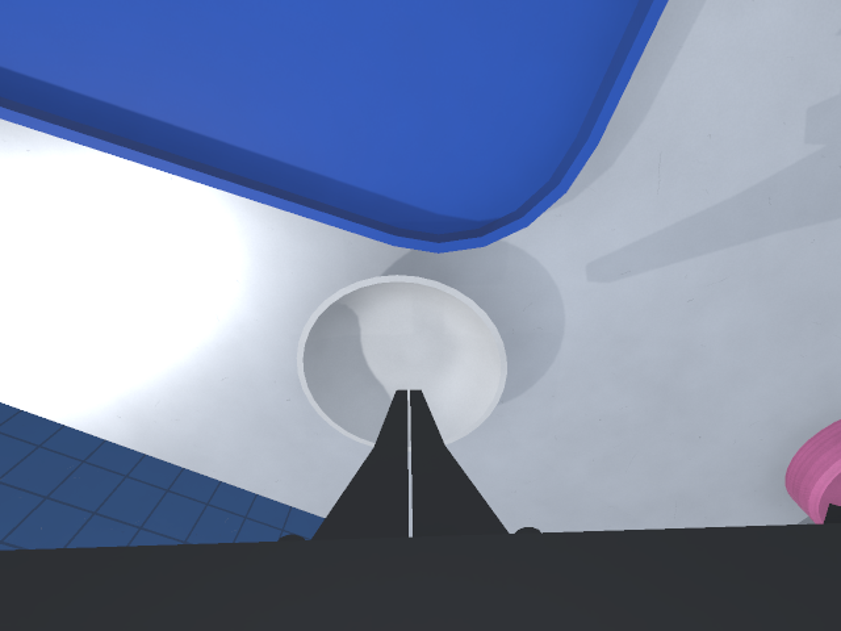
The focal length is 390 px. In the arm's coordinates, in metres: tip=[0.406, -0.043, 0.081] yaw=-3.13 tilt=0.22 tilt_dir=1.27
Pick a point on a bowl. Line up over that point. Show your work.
Bowl: pixel (401, 352)
Going straight down, the gripper lands at: (415, 324)
Gap right in the image: about -0.007 m
Gap up in the image: about -0.017 m
Image right, in the arm's axes = (cos(yaw), sin(yaw)) = (cos(-3.13), sin(-3.13)) = (-1.000, -0.012)
Image up, in the arm's axes = (-sin(yaw), cos(yaw)) = (0.012, -1.000)
Move = gap right * image right + gap up * image up = -0.007 * (-1.000, -0.012) + (-0.017) * (0.012, -1.000) = (0.007, 0.017) m
Target = tip + move = (0.406, -0.043) + (0.007, 0.017) = (0.413, -0.026) m
Distance to move = sqrt(0.007^2 + 0.017^2) = 0.018 m
Lined up already (within 0.02 m)? 0.018 < 0.02, so yes
